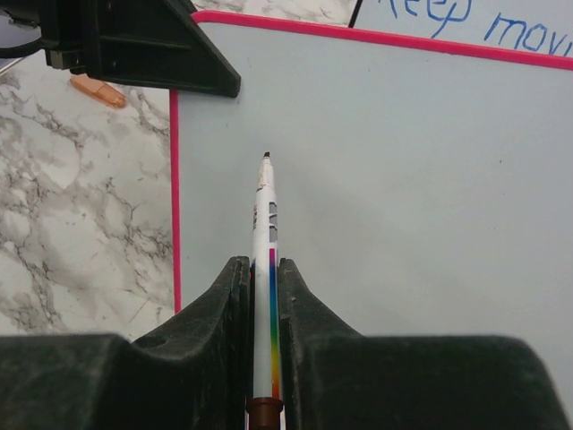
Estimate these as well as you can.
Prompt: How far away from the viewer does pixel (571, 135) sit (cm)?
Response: 21.5 centimeters.

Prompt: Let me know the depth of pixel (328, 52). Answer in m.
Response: 0.217 meters.

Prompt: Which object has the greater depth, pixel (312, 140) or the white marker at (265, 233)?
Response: Pixel (312, 140).

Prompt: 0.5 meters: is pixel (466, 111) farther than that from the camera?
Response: Nope.

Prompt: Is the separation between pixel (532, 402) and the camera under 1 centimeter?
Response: Nope.

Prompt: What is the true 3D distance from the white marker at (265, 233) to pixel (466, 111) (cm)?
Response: 14.3 centimeters.

